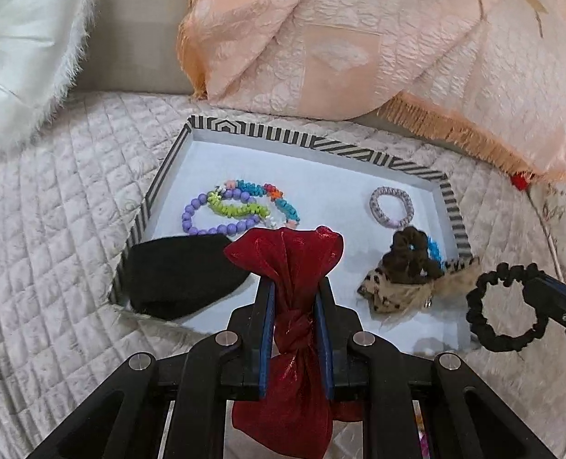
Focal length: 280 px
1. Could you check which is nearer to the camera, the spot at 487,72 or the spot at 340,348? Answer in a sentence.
I'd say the spot at 340,348.
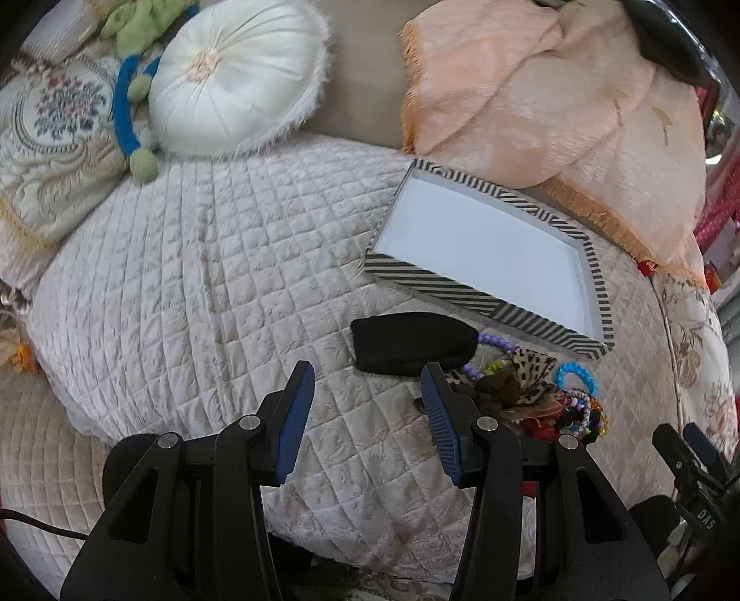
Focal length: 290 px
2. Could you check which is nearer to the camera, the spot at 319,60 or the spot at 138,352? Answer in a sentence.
I'd say the spot at 138,352.
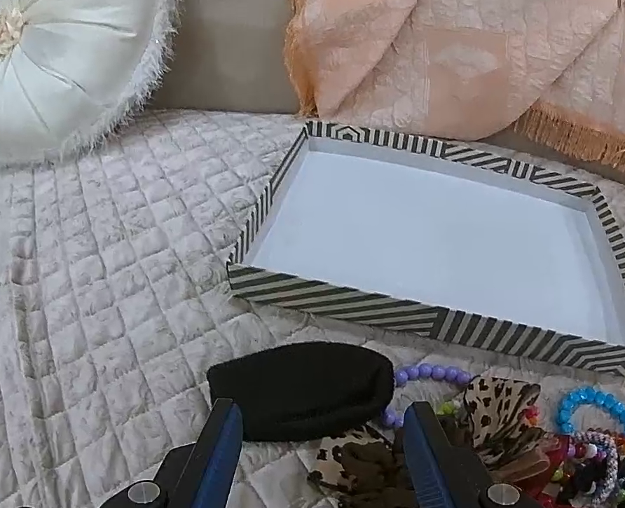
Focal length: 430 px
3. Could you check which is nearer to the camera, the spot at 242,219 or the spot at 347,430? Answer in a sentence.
I'd say the spot at 347,430.
